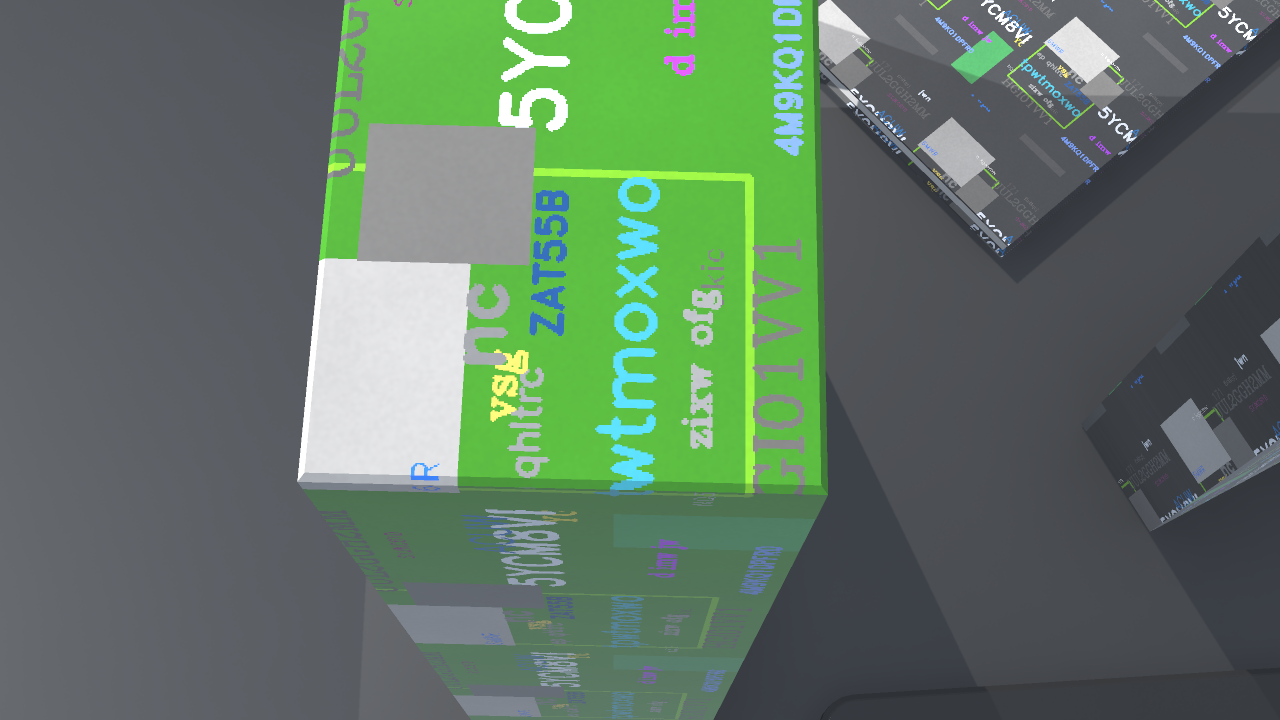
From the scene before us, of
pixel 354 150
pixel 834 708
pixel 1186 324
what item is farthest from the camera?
pixel 834 708

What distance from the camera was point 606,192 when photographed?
0.17 metres

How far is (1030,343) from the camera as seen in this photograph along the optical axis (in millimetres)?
476

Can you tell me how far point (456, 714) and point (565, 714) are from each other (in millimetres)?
99

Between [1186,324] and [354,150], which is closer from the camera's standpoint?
[354,150]

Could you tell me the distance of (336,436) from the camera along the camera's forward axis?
0.16 meters

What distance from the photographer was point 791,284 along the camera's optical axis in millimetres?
169

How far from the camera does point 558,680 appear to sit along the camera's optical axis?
29.6 cm

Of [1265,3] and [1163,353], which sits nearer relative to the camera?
[1163,353]

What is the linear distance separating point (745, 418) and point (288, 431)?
0.32 m

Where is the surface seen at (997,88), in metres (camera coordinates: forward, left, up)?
(0.495, -0.114, 0.086)

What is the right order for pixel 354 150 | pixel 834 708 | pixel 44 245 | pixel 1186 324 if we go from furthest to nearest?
pixel 44 245, pixel 834 708, pixel 1186 324, pixel 354 150

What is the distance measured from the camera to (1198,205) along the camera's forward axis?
1.617ft

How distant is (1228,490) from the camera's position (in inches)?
18.18

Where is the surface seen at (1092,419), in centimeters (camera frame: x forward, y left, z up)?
(45.8, -13.3, -1.8)

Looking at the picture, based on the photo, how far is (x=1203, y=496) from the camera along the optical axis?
42.7 cm

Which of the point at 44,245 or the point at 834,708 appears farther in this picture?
the point at 44,245

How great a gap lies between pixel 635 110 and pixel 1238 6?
1.290ft

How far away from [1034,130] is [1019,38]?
0.109 feet

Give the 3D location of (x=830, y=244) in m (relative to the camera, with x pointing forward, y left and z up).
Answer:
(0.486, -0.060, 0.036)

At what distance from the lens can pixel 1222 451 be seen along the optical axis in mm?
395

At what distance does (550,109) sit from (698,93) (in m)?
0.02

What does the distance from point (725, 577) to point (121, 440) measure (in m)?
0.31
